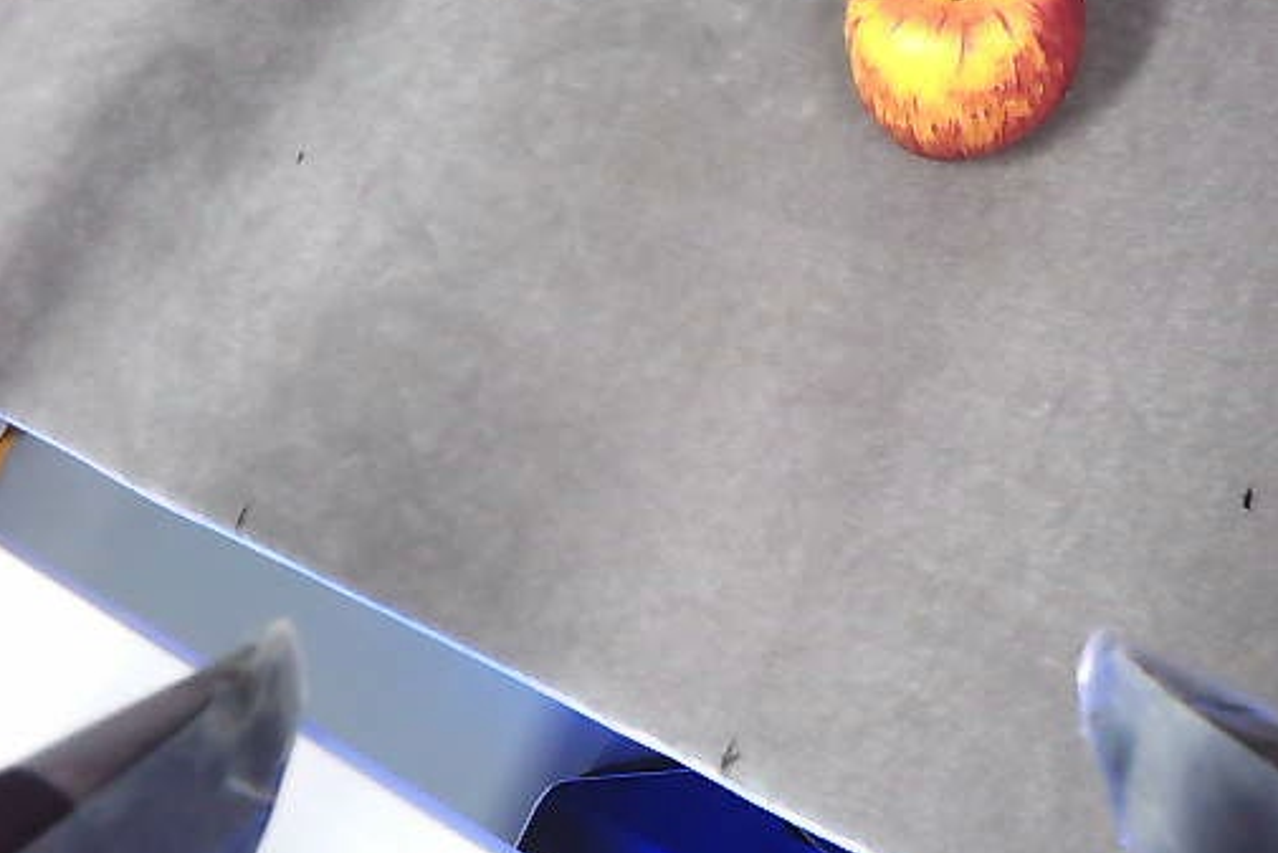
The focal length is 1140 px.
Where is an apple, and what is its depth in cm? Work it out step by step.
Position in the image: (965, 13)
Endpoints: (847, 40), (1084, 0)
Size in pixels = √((1084 − 847)² + (40 − 0)²) = 240 px
True size ≈ 6.6 cm
Distance from the camera = focal length × true size / size in pixels = 1140 × 6.6 / 240 = 31.4 cm
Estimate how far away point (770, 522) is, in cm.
35.8
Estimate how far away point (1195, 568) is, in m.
0.307
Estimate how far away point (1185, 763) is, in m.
0.112
